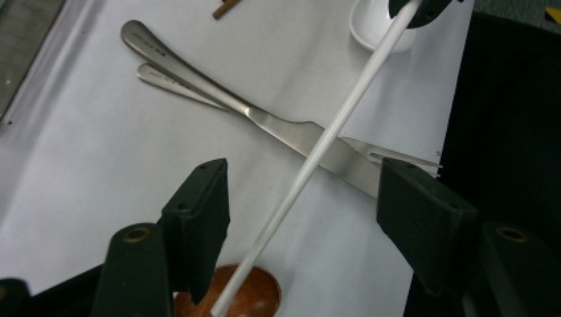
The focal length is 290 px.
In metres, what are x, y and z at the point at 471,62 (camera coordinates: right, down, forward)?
(0.155, -0.077, 0.229)

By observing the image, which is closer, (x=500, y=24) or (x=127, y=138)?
(x=127, y=138)

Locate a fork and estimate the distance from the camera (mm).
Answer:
(172, 82), 181 mm

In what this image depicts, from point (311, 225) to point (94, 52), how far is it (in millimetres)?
180

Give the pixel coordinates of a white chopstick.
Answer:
(318,152)

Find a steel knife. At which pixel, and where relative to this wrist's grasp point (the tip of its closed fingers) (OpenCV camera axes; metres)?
(265,122), offset (-0.019, -0.028, 0.055)

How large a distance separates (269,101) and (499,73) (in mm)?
193

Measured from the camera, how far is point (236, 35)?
0.629ft

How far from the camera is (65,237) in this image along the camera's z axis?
0.169 m

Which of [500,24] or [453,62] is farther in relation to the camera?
[500,24]

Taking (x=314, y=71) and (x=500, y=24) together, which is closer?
(x=314, y=71)

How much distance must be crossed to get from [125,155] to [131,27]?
8.5cm

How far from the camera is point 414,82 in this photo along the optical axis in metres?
0.188

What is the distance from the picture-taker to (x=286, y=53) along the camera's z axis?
0.624 ft

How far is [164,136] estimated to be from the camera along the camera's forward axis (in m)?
0.180

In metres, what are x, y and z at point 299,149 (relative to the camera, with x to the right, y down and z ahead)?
(0.012, -0.005, 0.163)

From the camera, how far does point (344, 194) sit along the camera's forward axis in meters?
0.175

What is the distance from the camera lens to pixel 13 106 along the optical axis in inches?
7.08

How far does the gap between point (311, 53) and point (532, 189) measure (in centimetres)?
17.4

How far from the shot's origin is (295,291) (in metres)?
0.166

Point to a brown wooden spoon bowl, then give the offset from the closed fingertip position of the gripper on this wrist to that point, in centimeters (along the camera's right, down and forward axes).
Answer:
(256,297), offset (-2.3, 6.7, 3.8)
